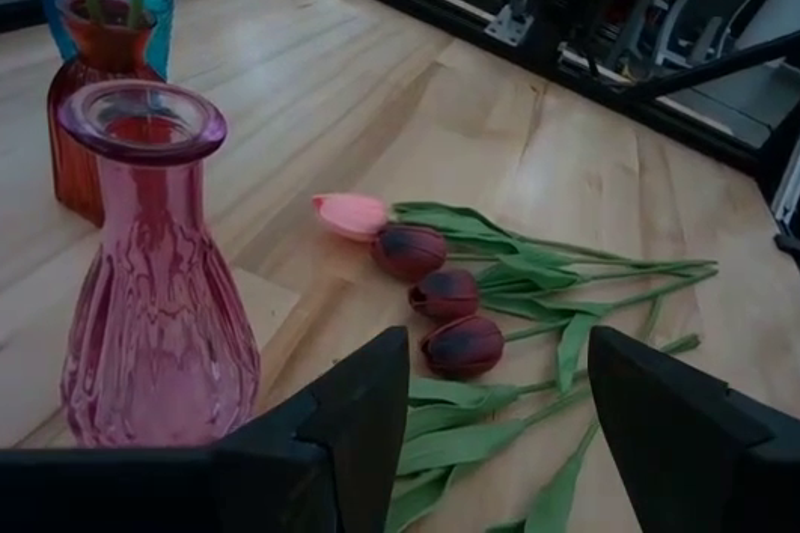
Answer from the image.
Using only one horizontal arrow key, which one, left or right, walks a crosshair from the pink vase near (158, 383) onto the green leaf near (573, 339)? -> right
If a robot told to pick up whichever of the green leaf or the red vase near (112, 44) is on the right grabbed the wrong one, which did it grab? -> the red vase
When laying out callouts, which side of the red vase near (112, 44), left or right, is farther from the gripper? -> left
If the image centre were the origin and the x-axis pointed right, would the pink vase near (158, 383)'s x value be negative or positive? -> negative
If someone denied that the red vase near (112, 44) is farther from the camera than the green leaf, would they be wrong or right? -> right
